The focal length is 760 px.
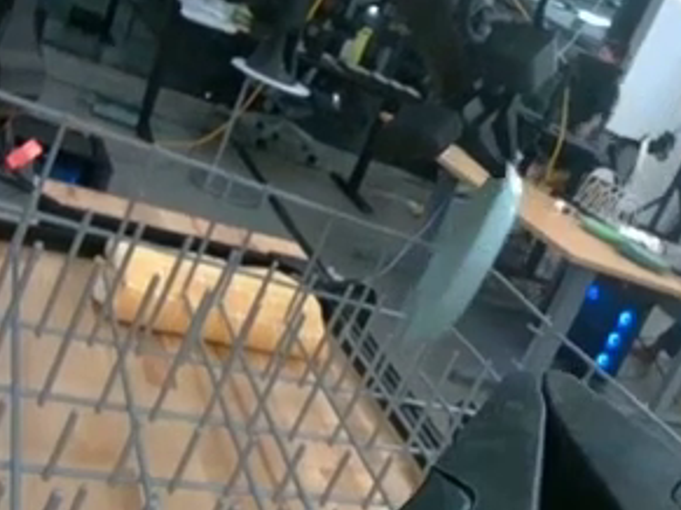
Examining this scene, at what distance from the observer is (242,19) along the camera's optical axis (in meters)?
4.50

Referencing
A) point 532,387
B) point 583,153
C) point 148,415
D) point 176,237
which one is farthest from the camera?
point 583,153

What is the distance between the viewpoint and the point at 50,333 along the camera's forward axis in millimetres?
597

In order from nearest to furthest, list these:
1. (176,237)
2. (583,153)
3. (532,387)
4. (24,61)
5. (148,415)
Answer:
1. (532,387)
2. (148,415)
3. (24,61)
4. (176,237)
5. (583,153)

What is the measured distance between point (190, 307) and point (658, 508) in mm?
625

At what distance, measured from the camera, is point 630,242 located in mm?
3119

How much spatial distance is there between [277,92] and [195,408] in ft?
12.88

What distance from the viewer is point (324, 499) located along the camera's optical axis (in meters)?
0.51

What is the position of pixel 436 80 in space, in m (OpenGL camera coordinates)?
(0.078, 0.141, -0.616)

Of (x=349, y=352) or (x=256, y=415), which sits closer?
(x=256, y=415)

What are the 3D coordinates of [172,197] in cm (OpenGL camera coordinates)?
(-72.2, 25.2, -357.0)

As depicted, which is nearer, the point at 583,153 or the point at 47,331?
the point at 47,331

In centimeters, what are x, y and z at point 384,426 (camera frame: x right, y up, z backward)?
(3.9, -14.5, -64.6)

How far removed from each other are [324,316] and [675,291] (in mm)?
2393

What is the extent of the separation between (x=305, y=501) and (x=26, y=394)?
7.24 inches

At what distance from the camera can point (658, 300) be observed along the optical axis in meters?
3.05

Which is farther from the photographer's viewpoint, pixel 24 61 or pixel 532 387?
pixel 24 61

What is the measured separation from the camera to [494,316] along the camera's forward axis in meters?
3.81

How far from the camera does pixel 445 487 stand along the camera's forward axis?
0.07 metres

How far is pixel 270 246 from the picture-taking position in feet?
3.23

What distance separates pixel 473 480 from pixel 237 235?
0.92 m

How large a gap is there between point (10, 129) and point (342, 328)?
348 mm

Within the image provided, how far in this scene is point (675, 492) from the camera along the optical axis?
65 mm
